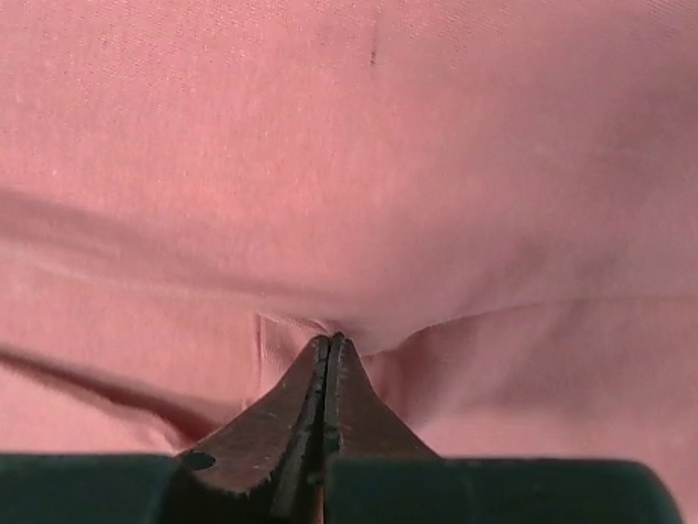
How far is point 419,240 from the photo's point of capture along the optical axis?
0.520 ft

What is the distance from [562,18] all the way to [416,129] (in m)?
0.041

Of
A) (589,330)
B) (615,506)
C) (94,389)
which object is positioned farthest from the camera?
(94,389)

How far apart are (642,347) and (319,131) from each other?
10.6cm

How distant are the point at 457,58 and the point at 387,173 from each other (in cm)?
3.2

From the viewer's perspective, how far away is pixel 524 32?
140 mm

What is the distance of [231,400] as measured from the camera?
0.182 metres

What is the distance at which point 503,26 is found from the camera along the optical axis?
14.0 centimetres

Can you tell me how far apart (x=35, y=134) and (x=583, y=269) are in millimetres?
149

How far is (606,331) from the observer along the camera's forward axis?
16.4 cm

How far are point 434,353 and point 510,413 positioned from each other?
30 mm

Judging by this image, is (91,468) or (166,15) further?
(166,15)

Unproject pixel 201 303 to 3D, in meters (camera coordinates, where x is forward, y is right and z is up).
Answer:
(0.172, -0.043, -0.012)

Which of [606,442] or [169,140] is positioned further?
[606,442]

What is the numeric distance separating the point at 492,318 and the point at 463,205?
0.033m

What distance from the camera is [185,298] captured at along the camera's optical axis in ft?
0.562

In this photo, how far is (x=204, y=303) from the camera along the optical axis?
172 millimetres

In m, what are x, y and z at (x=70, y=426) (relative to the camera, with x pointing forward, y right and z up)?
(0.190, -0.090, -0.053)

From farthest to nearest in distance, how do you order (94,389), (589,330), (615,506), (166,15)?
(94,389)
(589,330)
(166,15)
(615,506)

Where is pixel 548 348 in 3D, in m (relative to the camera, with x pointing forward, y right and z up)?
(0.168, 0.057, -0.025)

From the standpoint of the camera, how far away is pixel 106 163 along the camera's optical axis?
0.159m

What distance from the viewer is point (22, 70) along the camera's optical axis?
151mm
